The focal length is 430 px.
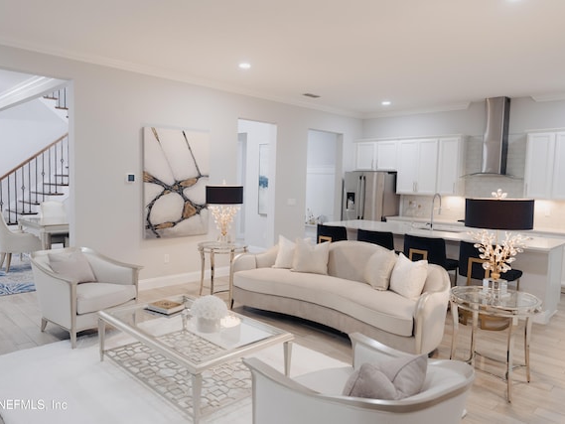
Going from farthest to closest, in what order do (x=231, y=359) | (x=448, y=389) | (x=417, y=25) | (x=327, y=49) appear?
(x=327, y=49), (x=417, y=25), (x=231, y=359), (x=448, y=389)

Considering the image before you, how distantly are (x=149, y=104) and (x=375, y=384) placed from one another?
474 centimetres

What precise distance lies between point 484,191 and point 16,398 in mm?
7047

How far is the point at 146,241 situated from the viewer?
18.2 ft

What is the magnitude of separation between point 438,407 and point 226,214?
161 inches

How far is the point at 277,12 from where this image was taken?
3498mm

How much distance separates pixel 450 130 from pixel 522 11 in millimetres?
4325

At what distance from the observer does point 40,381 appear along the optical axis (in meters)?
3.03

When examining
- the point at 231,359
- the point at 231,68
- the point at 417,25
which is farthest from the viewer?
the point at 231,68

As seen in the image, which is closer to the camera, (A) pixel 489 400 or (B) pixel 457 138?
(A) pixel 489 400

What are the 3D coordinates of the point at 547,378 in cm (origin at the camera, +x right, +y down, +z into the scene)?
(211, 133, 343)

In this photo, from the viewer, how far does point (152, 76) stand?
5.42m

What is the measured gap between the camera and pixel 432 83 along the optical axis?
19.7 ft

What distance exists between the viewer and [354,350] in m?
2.44

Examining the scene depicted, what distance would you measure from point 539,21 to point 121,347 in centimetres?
446

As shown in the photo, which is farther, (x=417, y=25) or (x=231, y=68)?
(x=231, y=68)

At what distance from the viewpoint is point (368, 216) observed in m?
7.91

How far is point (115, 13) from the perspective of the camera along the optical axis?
3.59m

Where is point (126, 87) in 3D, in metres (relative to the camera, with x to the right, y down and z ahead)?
(-1.92, -1.53, 5.21)

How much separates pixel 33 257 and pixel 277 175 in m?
4.06

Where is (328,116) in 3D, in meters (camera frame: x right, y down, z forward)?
(0.85, -1.78, 7.98)

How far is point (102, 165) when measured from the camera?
5.04 m
